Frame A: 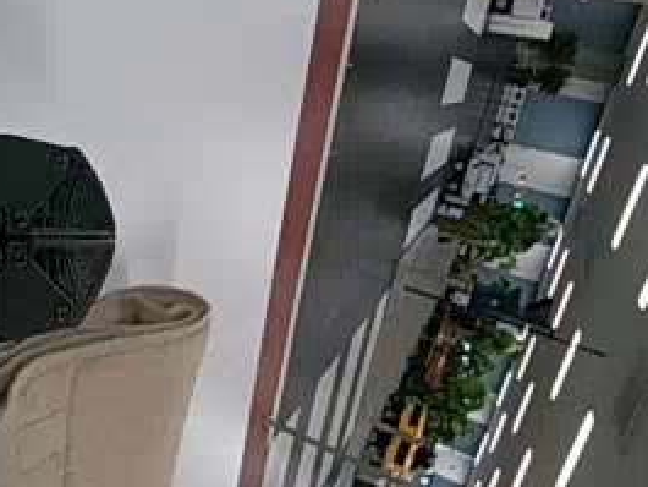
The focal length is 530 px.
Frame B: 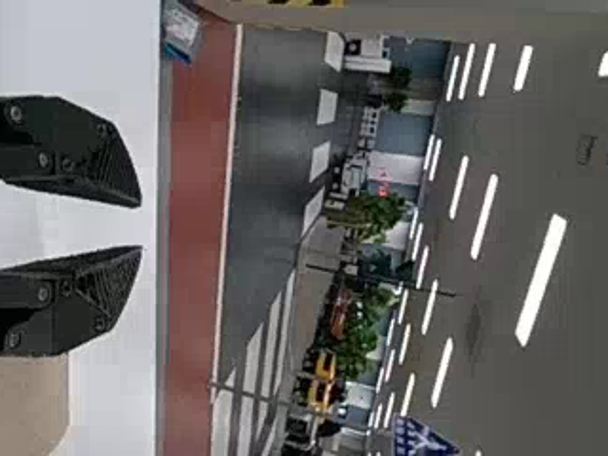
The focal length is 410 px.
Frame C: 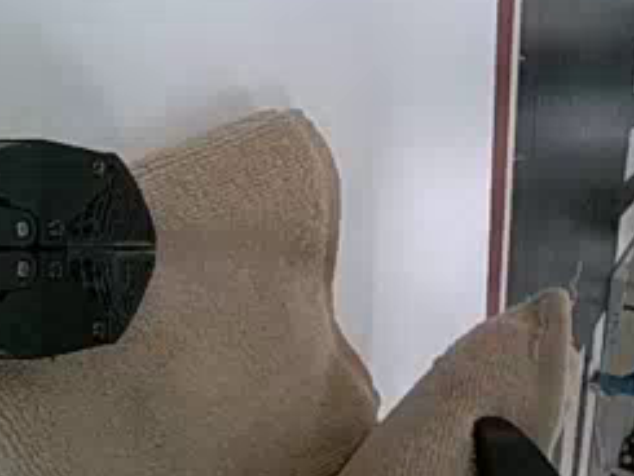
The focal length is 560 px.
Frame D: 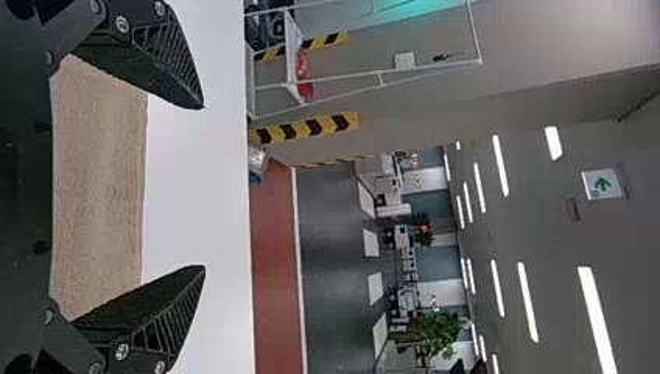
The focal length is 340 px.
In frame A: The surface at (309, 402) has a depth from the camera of 4.6 m.
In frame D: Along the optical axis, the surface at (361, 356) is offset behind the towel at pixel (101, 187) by 4.8 m.
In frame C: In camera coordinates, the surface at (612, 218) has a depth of 5.6 m.
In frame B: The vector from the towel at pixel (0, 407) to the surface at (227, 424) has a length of 4.5 m.
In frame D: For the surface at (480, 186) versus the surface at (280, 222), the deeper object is the surface at (480, 186).
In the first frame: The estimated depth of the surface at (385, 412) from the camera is 9.9 m.
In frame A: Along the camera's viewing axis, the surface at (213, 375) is 0.5 m out.
